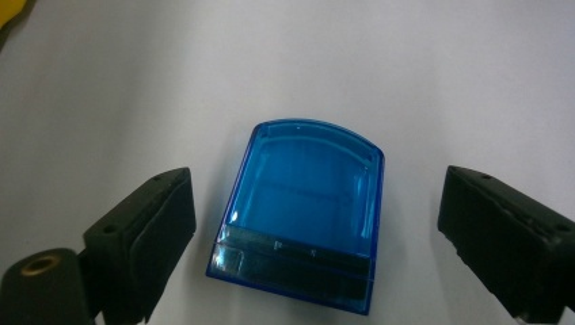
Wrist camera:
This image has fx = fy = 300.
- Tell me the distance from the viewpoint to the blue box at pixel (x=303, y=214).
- About 3.9 inches from the camera.
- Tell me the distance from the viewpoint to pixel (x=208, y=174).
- About 4.9 inches from the camera.
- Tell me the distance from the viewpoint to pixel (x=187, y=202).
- About 3.5 inches from the camera.
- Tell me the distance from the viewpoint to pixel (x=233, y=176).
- About 4.9 inches from the camera.
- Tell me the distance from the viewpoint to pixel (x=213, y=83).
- About 5.4 inches from the camera.
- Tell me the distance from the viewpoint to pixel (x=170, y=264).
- About 3.0 inches from the camera.
